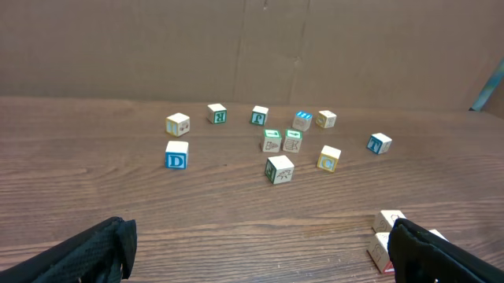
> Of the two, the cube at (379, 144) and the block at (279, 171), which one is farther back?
It would be the cube.
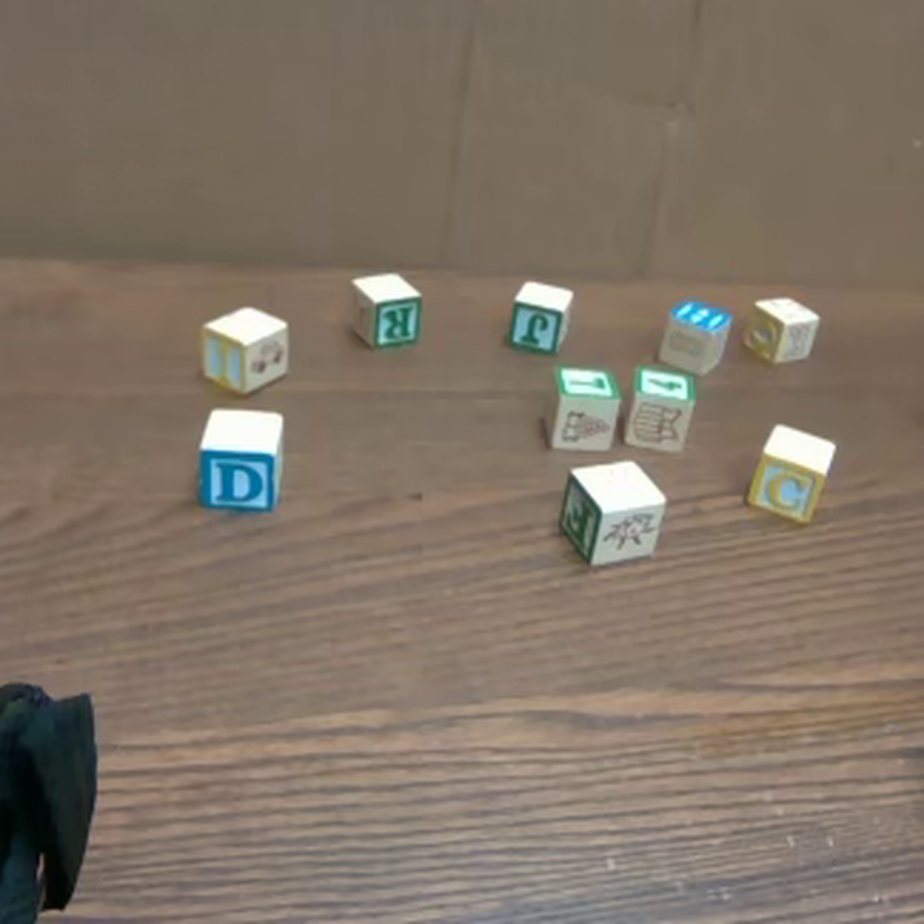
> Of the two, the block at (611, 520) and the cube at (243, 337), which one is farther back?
It would be the cube.
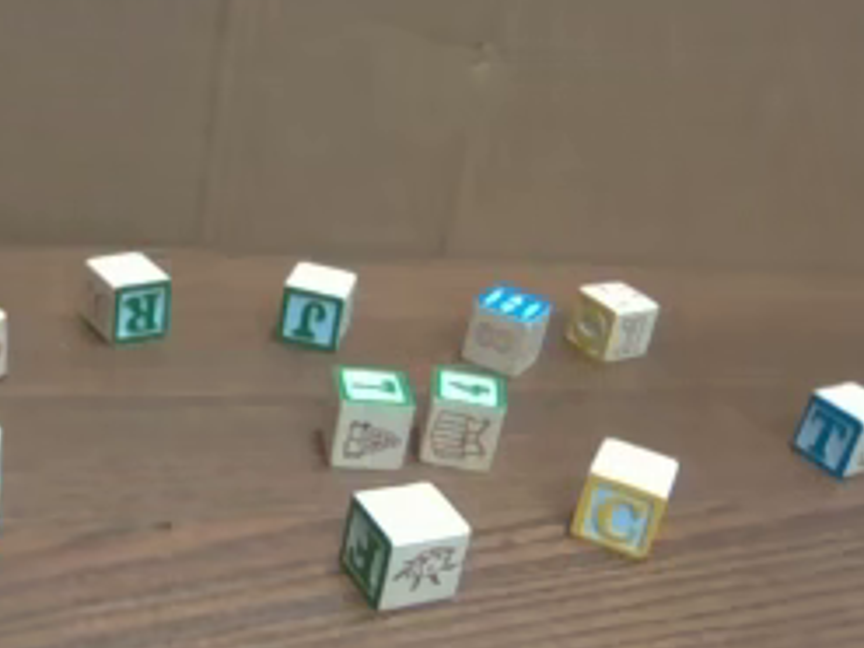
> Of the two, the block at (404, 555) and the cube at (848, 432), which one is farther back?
It would be the cube.
